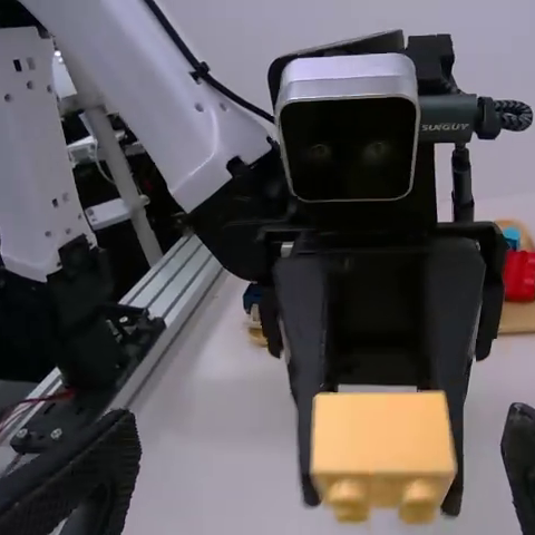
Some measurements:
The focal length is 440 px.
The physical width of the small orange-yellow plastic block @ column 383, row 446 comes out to 3.2 cm.
